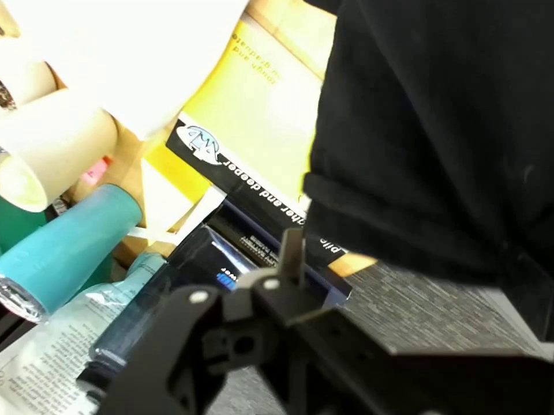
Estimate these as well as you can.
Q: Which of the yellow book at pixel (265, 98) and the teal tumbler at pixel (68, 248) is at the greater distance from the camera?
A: teal tumbler
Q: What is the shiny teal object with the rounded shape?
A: It is a teal cylindrical container, like a tumbler or bottle.
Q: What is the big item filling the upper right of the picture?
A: A piece of black fabric.
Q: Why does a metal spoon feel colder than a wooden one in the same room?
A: Metal conducts heat away from your hand faster than wood does.
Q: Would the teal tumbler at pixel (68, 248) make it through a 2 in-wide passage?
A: no
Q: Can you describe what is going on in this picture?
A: A dark gripper reaches in over a cluttered surface. Bottles, a cardboard tube and other items are crowded together on the left, with a yellow and black printed item in the middle. A large piece of black fabric hangs on the right.
